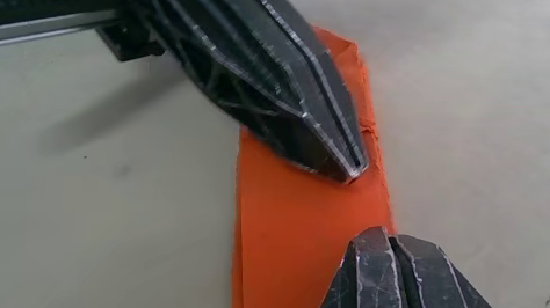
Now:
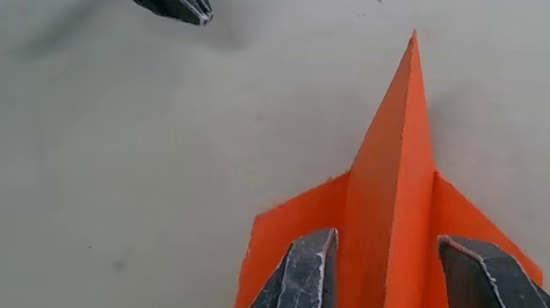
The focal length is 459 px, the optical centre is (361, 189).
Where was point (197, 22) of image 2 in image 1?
moved
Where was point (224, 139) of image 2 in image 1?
hidden
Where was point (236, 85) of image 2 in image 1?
hidden
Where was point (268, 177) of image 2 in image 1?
hidden
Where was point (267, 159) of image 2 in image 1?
hidden
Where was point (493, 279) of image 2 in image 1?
on the gripper
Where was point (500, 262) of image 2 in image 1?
on the gripper
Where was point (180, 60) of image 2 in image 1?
out of view
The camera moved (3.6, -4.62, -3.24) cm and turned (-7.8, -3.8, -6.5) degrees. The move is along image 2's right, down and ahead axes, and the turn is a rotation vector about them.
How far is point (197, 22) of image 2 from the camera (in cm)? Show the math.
Match in image 1: it moved, so can't triangulate
Depth ≈ 19.1 cm
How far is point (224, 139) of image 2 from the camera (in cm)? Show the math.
Match in image 1: hidden, so can't triangulate
Depth ≈ 17.4 cm
